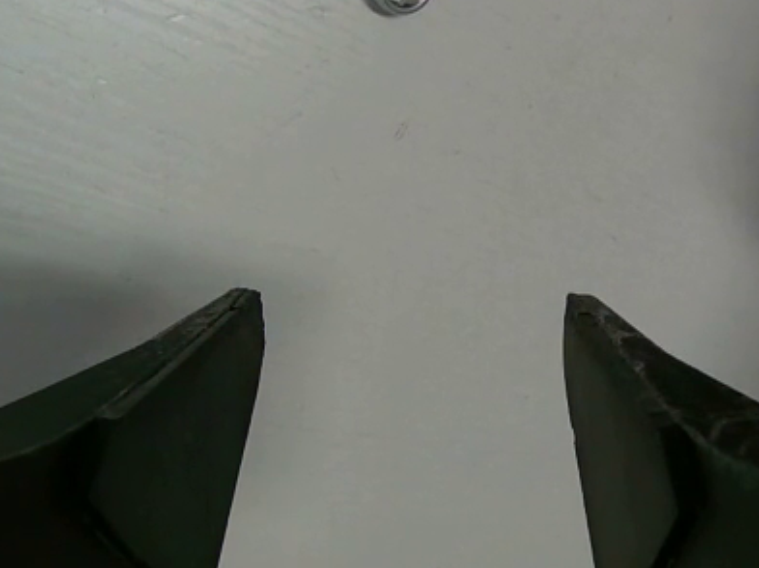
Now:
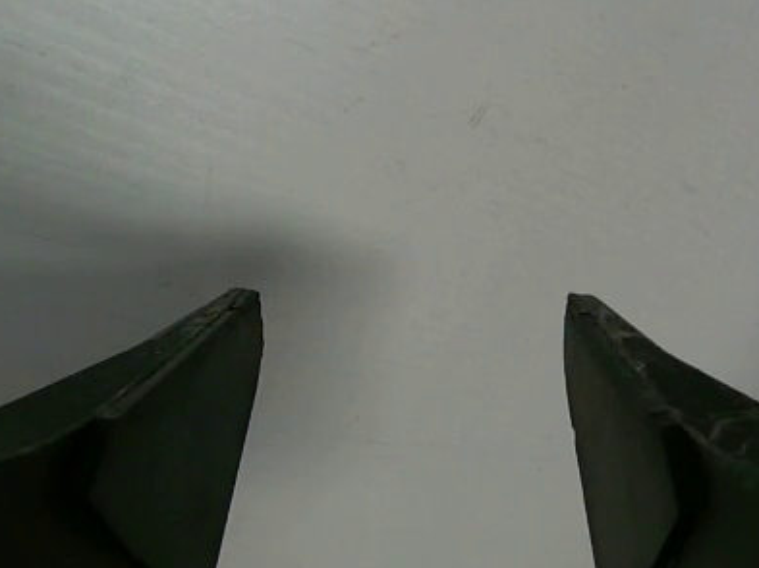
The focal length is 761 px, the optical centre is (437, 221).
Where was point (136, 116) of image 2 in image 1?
[102, 127]
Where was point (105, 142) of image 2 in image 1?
[74, 148]
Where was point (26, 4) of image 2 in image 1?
[8, 29]
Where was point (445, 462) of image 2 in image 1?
[386, 452]
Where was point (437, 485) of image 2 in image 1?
[379, 475]
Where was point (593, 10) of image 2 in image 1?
[499, 40]
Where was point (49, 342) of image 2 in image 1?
[21, 330]
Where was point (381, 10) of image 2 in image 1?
[314, 38]
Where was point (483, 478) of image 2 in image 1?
[422, 468]
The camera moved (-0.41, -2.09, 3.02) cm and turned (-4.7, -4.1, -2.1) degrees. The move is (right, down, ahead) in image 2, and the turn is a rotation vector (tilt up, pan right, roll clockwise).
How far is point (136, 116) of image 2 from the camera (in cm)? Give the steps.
In image 1: (102, 127)
Lens distortion: small
Corrected for the turn = (102, 127) rotated by (4.7, 4.1, 2.1) degrees = (166, 55)
Shift in y = 55 - 116 = -61 px
Pixels from centre = 55 - 221 = -166 px
Depth = (focal length · move down - pixels from centre · move ahead) / shift = (761 · (-2.09) - (-166) · 3.02) / (-61) = (-1590.49 - (-501.32)) / (-61) = -1089.17 / (-61) = 17.9 cm
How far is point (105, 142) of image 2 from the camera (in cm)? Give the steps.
In image 1: (74, 148)
Lens distortion: small
Corrected for the turn = (74, 148) rotated by (4.7, 4.1, 2.1) degrees = (139, 75)
Shift in y = 75 - 142 = -67 px
Pixels from centre = 75 - 221 = -146 px
Depth = (focal length · move down - pixels from centre · move ahead) / shift = (761 · (-2.09) - (-146) · 3.02) / (-67) = (-1590.49 - (-440.92)) / (-67) = -1149.57 / (-67) = 17.2 cm
